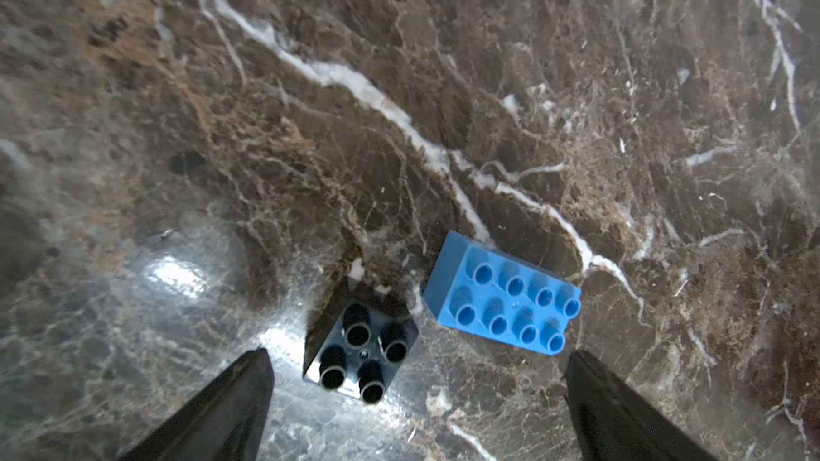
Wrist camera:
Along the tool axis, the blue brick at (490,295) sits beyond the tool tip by 1.2 inches.
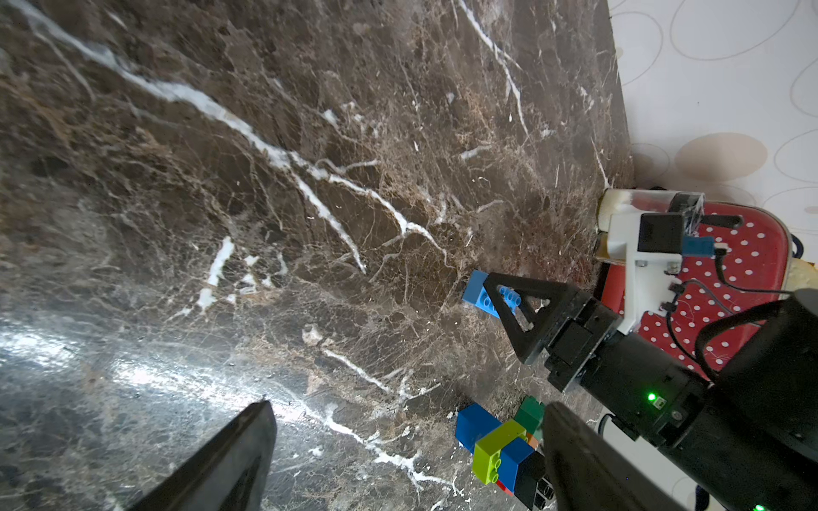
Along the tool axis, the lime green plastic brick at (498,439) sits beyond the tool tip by 4.7 inches.
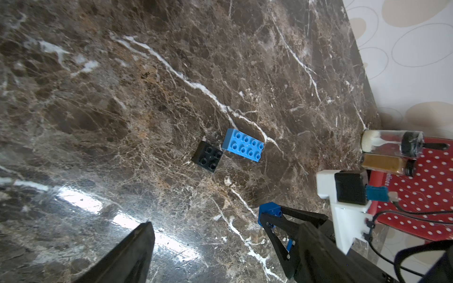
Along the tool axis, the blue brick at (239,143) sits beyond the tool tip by 6.0 inches.
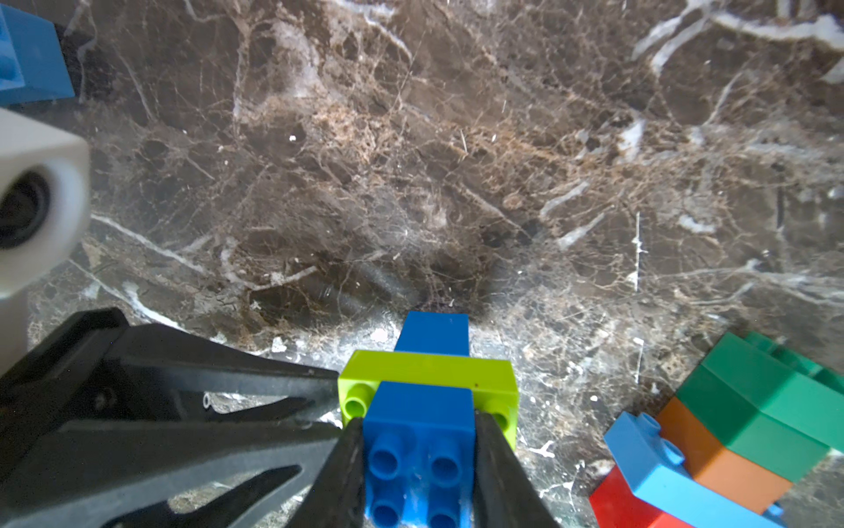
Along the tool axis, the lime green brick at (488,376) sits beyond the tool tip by 0.6 inches.
